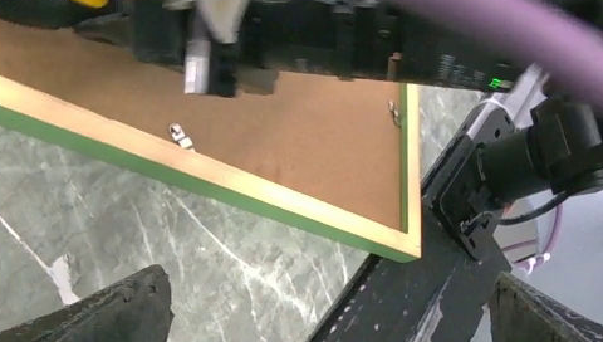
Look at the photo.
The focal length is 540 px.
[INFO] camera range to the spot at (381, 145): 43.5 cm
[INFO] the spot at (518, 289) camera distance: 11.9 cm
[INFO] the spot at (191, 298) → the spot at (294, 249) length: 8.2 cm
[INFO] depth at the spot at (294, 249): 36.1 cm
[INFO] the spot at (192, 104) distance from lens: 33.5 cm
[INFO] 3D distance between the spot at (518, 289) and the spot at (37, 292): 22.5 cm
